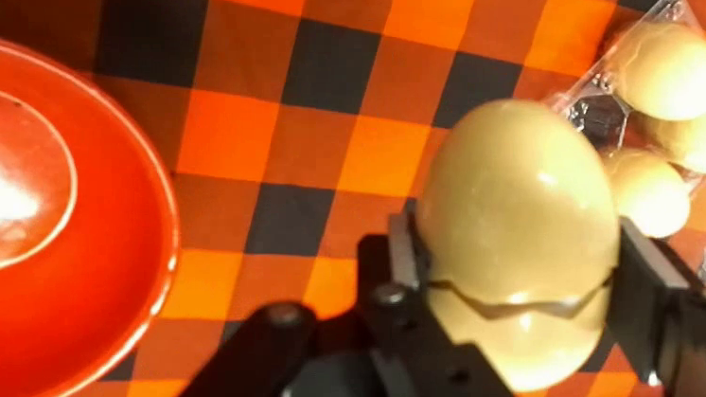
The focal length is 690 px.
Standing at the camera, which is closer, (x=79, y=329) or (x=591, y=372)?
(x=79, y=329)

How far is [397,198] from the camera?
36.4 cm

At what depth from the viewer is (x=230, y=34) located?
295 millimetres

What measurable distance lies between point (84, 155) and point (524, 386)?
0.214 metres

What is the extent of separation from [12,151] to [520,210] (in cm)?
23.1

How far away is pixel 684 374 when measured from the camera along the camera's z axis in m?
0.120

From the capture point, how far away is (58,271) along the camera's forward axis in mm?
310

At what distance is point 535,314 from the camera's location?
144 mm

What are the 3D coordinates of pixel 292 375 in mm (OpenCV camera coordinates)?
(-9, 27, 107)

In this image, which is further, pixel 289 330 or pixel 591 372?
pixel 591 372

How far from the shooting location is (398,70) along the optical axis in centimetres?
33.0

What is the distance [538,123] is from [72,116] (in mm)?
194

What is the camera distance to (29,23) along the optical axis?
0.270m

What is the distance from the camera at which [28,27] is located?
27.0cm

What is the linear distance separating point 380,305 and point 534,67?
262mm

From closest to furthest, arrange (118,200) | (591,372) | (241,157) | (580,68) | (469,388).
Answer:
(469,388), (118,200), (241,157), (580,68), (591,372)

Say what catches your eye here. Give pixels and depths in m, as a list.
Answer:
- tan egg [519, 200]: 0.142 m
- red bowl [126, 284]: 0.290 m

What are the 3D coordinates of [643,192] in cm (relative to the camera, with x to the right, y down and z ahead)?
(14.7, -0.3, 34.7)
